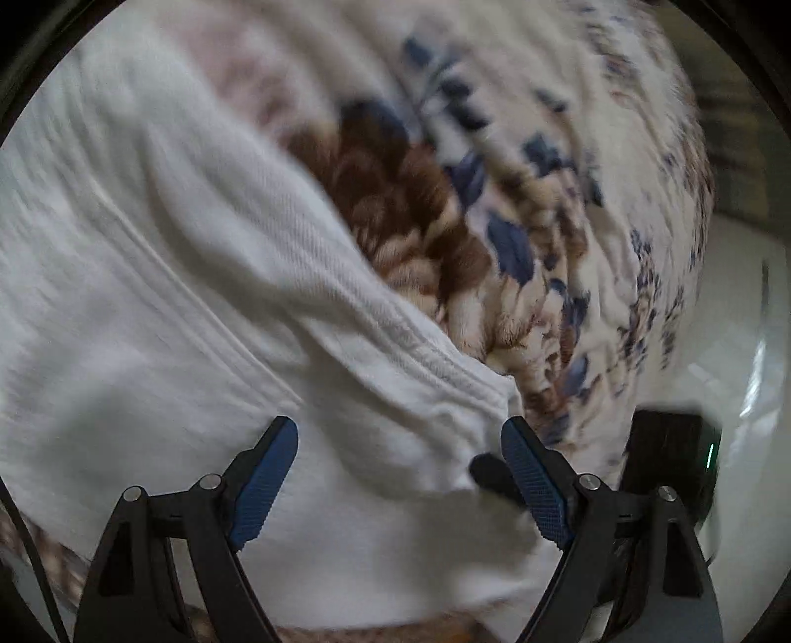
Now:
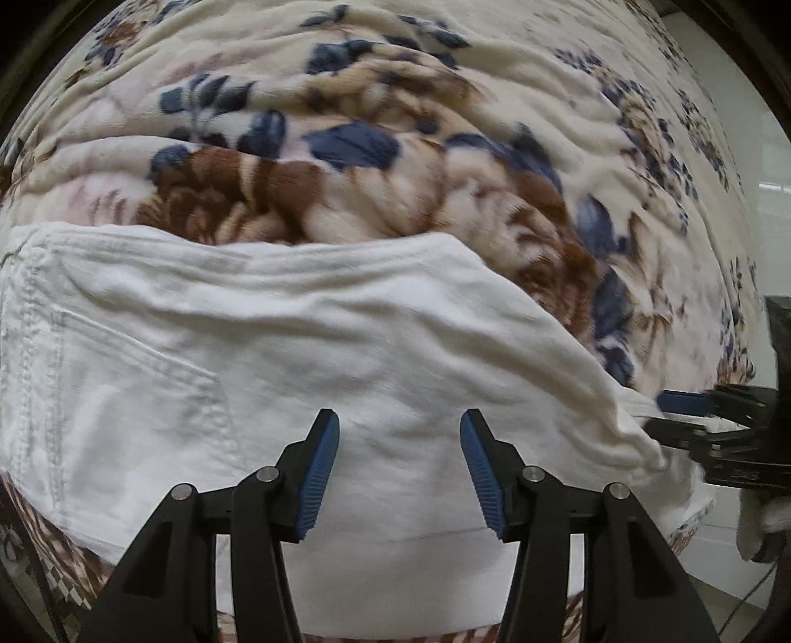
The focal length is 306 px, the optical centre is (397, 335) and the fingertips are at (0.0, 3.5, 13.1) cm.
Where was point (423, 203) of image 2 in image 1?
[520, 327]
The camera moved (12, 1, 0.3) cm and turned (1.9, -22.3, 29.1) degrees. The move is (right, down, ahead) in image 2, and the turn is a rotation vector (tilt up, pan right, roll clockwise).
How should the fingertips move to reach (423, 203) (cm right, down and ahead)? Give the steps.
Match in image 1: (520, 327)
Lens distortion: small
With the camera's turn undone = (520, 327) rotated by (-1.9, 22.3, -29.1) degrees = (662, 226)
Parallax in x = 662 - 423 = 239 px
Pixels from centre = 662 - 397 = 265 px
Depth = (focal length * move right - pixels from centre * move ahead) / parallax = (306 * 12 - 265 * 0.3) / 239 = (3672 - 79.5) / 239 = 3592.5 / 239 = 15.0 cm
Right of the camera: about 1.4 cm
Down from the camera: about -6.9 cm
Offset = (right, down, depth) - fingertips = (1.4, -6.9, 15.0) - (0.0, 3.5, 13.1) = (1.4, -10.4, 1.9) cm
Between the fingers? no
